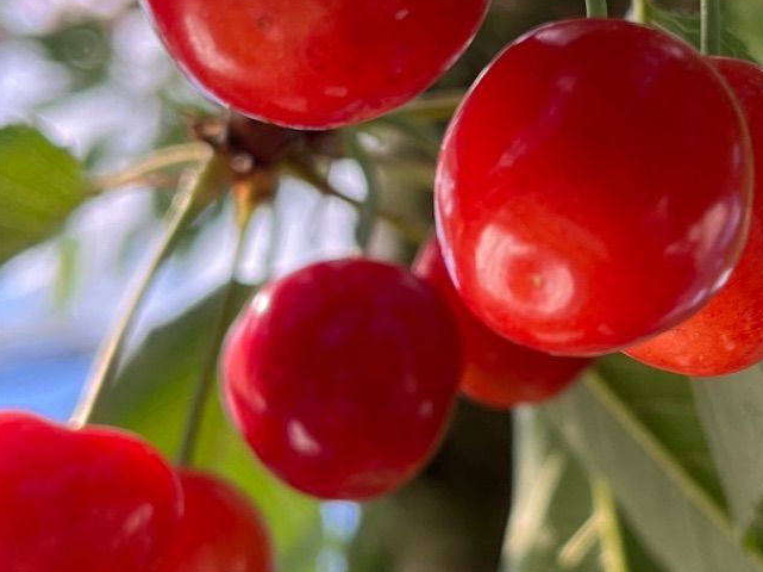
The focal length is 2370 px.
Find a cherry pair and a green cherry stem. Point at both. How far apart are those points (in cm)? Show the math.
Cherry pair: pixel (98, 542), depth ≈ 21.0 cm
Green cherry stem: pixel (145, 281), depth ≈ 24.4 cm
Difference across the image ≈ 2.3 cm
Depth difference = 24.4 − 21.0 = 3.4 cm
Distance = √(difference across the image² + depth difference²) = √(2.3² + 3.4²) = 4.1 cm
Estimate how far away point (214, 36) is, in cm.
15.9
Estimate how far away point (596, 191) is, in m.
0.161
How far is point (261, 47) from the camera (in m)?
0.159
